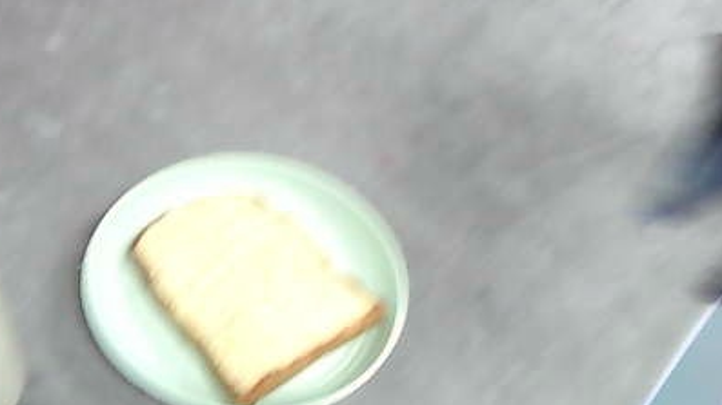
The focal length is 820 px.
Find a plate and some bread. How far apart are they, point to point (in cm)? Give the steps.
Plate: at (146, 345), depth ≈ 50.1 cm
Bread: at (235, 271), depth ≈ 53.1 cm
Difference across the image ≈ 6.9 cm
Depth difference = 53.1 − 50.1 = 3.0 cm
Straight-line distance = √(difference across the image² + depth difference²) = √(6.9² + 3.0²) = 7.5 cm
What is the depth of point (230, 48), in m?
0.657
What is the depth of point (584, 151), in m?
0.661
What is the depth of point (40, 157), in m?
0.571
